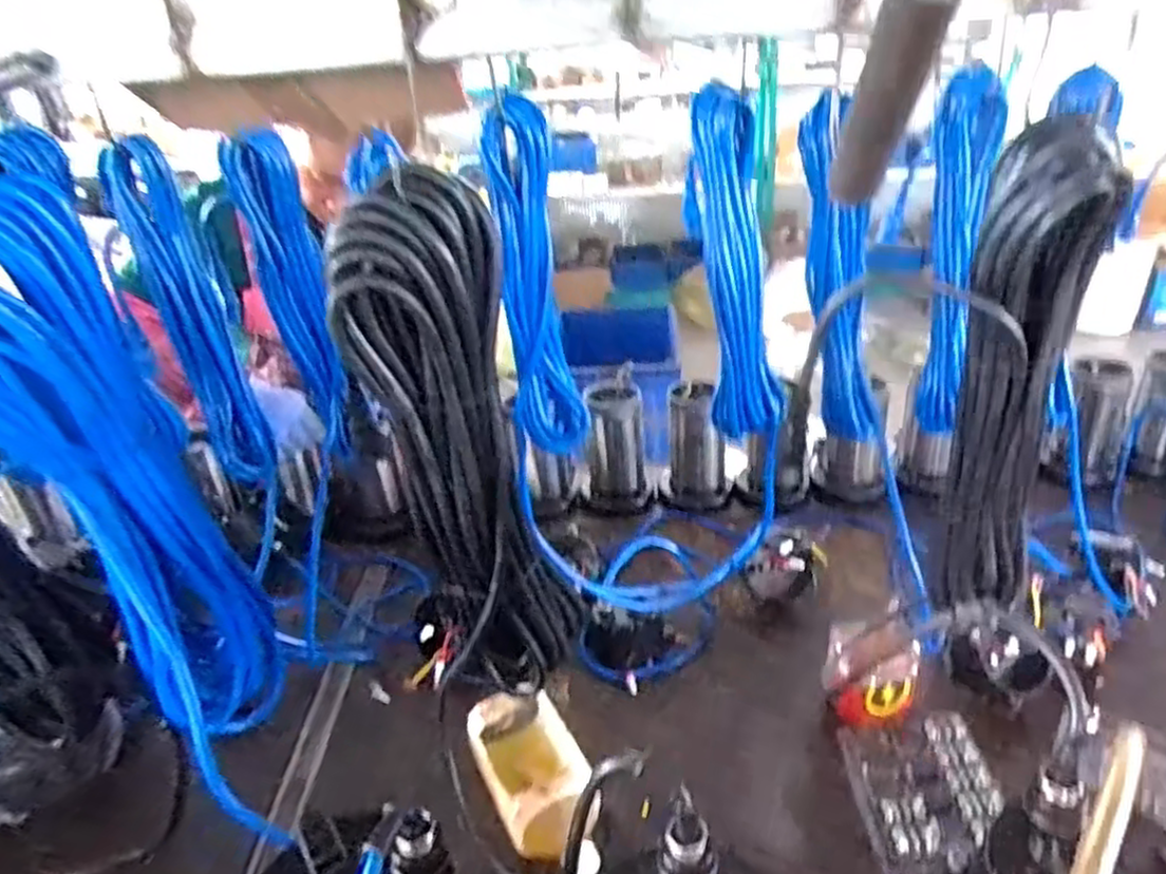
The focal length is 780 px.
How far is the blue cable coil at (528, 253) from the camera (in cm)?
77.9
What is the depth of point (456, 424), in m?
0.446
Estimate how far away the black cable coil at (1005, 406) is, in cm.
47.9
